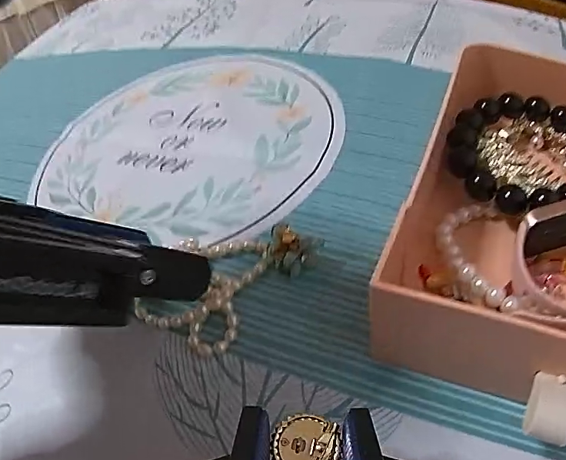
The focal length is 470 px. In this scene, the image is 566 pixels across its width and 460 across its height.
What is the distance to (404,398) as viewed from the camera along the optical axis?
0.16 meters

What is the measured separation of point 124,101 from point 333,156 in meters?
0.18

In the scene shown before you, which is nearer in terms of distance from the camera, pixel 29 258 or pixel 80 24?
pixel 29 258

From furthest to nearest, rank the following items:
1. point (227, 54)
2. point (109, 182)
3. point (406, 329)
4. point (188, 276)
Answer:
point (227, 54) → point (109, 182) → point (188, 276) → point (406, 329)

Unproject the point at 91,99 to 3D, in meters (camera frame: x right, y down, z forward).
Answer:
(-0.152, -0.109, 0.346)

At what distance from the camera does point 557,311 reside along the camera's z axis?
145 millimetres

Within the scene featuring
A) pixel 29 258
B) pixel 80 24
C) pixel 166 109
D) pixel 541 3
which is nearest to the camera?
pixel 29 258

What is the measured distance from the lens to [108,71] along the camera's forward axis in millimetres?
375

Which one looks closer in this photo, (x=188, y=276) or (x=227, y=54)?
(x=188, y=276)

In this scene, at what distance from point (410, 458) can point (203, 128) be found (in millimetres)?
221

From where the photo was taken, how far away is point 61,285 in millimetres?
97

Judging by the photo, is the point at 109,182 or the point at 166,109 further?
the point at 166,109

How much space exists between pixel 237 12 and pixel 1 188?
0.844 ft

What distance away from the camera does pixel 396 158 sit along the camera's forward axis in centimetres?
24.2

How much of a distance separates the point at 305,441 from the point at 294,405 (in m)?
0.05

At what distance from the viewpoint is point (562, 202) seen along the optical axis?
0.16 metres

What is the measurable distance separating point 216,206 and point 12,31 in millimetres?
1403

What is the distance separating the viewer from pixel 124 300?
0.350 feet

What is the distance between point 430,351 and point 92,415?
13.5 centimetres

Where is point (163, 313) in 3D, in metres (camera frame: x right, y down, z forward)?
(-0.052, 0.035, 0.198)

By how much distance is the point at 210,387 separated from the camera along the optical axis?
17.2 centimetres

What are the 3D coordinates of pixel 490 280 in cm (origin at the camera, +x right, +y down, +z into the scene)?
(8.6, 1.9, 18.2)

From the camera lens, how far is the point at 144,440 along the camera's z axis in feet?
0.53
